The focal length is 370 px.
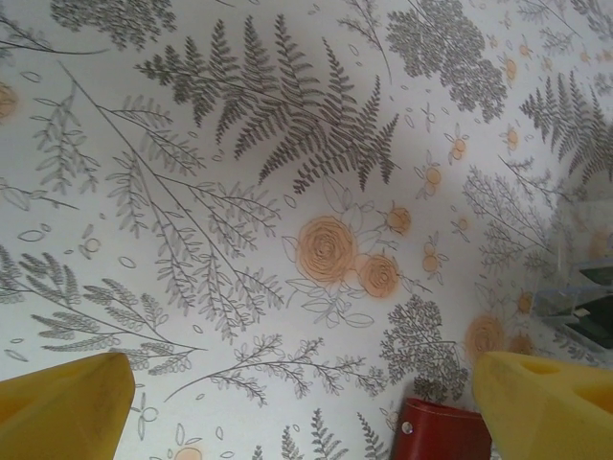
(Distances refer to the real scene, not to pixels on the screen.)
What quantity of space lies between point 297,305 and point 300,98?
0.397 ft

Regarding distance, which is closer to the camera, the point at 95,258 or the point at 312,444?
the point at 95,258

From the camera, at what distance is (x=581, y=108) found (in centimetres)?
34.6

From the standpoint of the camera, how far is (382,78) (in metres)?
0.25

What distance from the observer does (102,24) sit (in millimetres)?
177

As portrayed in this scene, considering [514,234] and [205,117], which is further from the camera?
[514,234]

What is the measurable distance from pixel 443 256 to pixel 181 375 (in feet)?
0.60

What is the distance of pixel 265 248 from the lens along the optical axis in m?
0.21

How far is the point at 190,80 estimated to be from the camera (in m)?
0.19

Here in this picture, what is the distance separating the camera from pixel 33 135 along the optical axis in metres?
0.16

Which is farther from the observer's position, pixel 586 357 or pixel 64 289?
pixel 586 357

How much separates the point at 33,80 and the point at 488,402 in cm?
21.3

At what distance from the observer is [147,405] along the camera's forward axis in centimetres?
17.6

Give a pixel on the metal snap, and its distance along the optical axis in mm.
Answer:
(407,428), 227 mm

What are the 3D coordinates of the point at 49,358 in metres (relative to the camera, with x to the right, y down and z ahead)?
(-0.114, 0.056, 0.161)

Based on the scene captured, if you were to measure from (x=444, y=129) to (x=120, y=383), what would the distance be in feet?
0.84

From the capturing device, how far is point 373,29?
0.810 ft

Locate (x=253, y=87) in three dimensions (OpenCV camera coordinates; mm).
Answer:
(-32, -80, 209)
